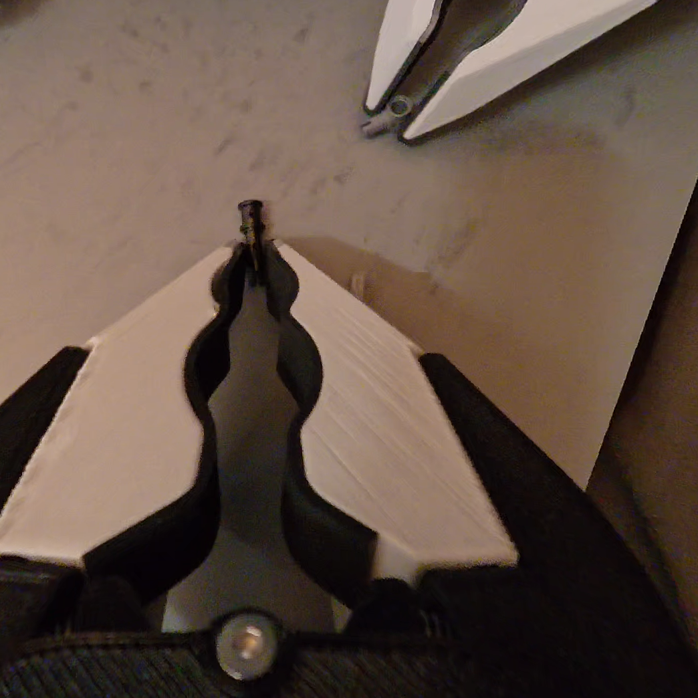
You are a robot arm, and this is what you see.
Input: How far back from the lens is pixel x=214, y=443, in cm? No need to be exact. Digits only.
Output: 8
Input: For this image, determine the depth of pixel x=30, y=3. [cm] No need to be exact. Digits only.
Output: 14
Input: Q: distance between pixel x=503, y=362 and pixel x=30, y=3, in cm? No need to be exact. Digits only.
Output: 18
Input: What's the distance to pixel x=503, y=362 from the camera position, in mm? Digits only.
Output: 174
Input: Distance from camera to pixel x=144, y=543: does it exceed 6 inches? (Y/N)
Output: N.
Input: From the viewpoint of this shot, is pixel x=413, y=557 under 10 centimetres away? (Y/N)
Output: Y.
